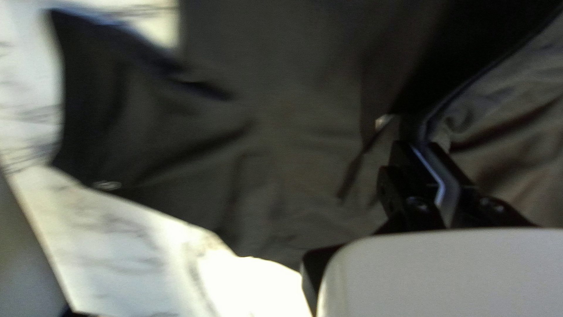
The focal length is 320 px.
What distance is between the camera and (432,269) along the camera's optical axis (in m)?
0.068

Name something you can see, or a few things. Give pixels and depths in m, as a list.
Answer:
- black cloth (281, 146): 0.258 m

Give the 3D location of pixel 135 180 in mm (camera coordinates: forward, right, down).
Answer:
(295, -138, 14)

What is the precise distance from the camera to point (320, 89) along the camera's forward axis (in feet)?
0.750

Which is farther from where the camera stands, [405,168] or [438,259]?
[405,168]

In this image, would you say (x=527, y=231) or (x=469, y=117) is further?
(x=469, y=117)

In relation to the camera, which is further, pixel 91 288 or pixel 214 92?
pixel 91 288

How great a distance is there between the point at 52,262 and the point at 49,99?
9.52 inches

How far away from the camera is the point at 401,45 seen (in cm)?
20.5

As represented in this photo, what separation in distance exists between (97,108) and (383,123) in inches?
8.99

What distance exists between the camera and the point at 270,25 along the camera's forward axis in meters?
0.210

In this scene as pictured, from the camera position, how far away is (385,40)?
20.5 centimetres

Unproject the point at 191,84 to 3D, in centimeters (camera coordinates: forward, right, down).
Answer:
(23.9, -6.9, -6.2)

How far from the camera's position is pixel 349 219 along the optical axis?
0.289 meters

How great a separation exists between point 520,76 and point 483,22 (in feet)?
0.137

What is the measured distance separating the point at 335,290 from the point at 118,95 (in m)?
0.245

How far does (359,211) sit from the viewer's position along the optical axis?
283mm

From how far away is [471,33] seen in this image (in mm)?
197
